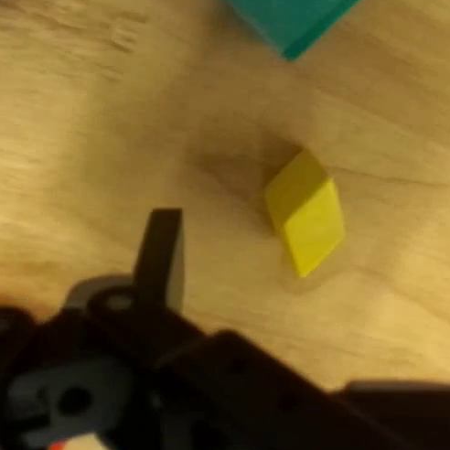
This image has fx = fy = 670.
Would the centre of the photo get closer to the flat-faced yellow block seen at (303, 201) if the flat-faced yellow block seen at (303, 201) were nudged slightly rightward? no
Hit the flat-faced yellow block seen at (303, 201) sideways toward the nearest side edge of the frame. Which way is that, right or left? right
